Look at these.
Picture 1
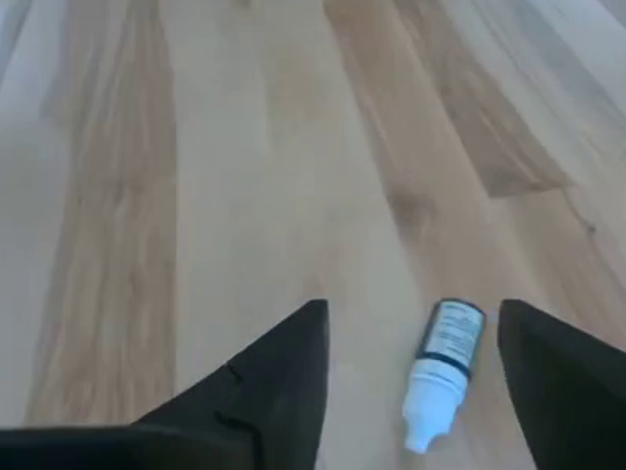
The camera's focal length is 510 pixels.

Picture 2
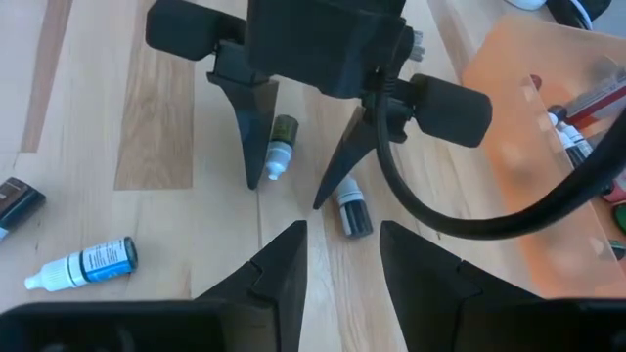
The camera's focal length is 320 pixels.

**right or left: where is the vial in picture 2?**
left

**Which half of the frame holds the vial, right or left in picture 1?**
right

